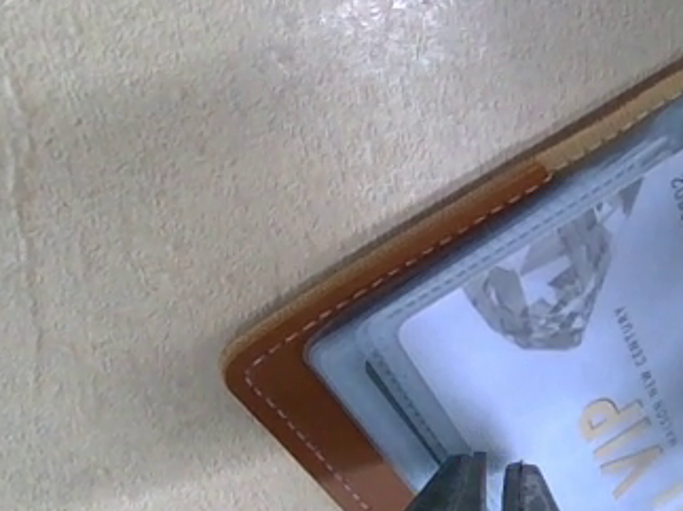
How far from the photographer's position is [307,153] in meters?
0.130

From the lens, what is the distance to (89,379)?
141 millimetres

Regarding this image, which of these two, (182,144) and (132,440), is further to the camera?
(132,440)

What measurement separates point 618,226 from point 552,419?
3.6cm

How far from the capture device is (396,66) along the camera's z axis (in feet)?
0.415

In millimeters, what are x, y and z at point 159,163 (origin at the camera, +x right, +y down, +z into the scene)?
(-23, -12, 127)

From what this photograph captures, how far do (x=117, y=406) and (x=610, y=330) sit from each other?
76mm

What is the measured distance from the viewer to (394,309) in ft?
0.432

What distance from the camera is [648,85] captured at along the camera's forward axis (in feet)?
0.444

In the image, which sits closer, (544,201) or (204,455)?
(544,201)

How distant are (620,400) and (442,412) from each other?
33 millimetres

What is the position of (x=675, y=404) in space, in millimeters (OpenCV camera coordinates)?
(59, 26, 153)

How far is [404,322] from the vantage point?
13.2 centimetres

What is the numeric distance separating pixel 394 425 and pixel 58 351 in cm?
4.9

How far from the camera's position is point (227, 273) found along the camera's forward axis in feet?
0.450

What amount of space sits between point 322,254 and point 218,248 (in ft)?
0.048

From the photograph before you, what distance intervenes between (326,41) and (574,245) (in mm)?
45

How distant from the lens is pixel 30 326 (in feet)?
0.442

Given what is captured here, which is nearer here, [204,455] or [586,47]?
[586,47]

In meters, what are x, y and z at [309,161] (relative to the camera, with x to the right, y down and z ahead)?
(-0.004, -0.013, 0.131)

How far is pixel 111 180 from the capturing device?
0.416 feet
